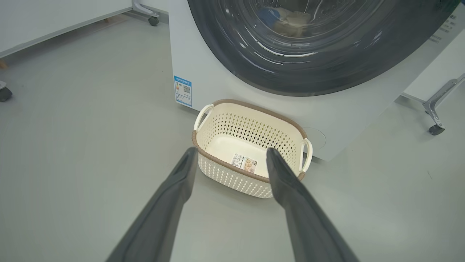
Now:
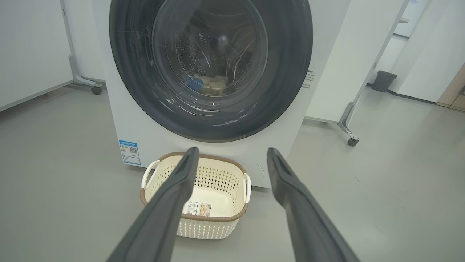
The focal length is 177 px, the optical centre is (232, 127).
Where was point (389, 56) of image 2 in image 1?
out of view
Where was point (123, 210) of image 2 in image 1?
[172, 146]
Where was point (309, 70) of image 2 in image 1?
[452, 15]
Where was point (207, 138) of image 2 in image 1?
[270, 89]
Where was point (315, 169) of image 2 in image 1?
[381, 151]
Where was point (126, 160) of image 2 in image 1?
[179, 98]
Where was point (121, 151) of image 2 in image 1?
[175, 88]
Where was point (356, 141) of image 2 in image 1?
[442, 130]
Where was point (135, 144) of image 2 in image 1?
[189, 83]
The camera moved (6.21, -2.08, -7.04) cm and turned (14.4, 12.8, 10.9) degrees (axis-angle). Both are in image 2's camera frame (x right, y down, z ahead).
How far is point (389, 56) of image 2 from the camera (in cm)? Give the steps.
Match in image 1: out of view, so can't triangulate
Estimated depth ≈ 320.0 cm
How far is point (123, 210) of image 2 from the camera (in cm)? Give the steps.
Match in image 1: (172, 146)
Lens distortion: small
With the camera's turn undone = (172, 146) rotated by (-14.4, -12.8, -10.9) degrees = (127, 216)
Disparity in y = 216 - 210 = 6 px, too small to triangulate
Estimated depth ≈ 55.2 cm
